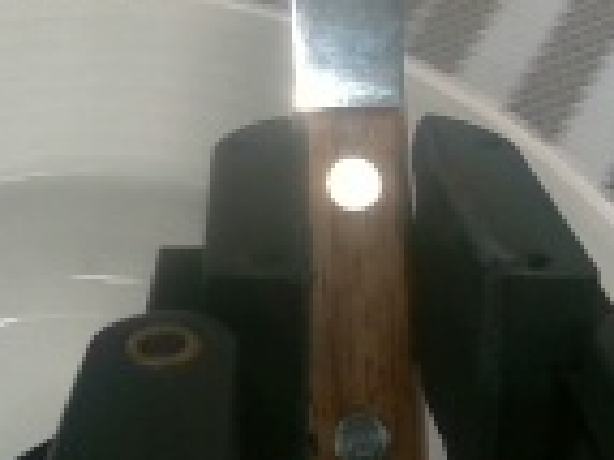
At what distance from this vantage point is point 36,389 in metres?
0.158

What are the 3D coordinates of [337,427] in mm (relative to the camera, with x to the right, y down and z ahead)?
(3, 18, 88)

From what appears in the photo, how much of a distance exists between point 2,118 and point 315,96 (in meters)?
0.072

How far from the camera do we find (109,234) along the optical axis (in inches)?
6.08

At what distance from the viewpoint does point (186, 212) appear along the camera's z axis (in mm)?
151

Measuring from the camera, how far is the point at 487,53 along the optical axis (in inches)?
7.05

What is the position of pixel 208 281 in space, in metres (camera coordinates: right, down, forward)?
(-0.008, 0.004, 0.076)

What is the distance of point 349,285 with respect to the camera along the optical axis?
0.091 m

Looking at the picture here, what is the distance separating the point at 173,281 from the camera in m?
0.083

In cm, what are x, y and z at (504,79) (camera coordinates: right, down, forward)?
(3.7, -2.9, 17.8)

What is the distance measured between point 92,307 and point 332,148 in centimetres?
7.8

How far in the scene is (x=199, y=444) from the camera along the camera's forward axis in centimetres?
6.2

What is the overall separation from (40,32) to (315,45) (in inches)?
2.68

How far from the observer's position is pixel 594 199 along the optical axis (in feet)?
0.447

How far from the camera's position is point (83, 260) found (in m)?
0.157

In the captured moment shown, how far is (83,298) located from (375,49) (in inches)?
3.27

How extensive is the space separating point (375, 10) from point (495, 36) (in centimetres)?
9.1

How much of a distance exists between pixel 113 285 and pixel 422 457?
0.083 meters
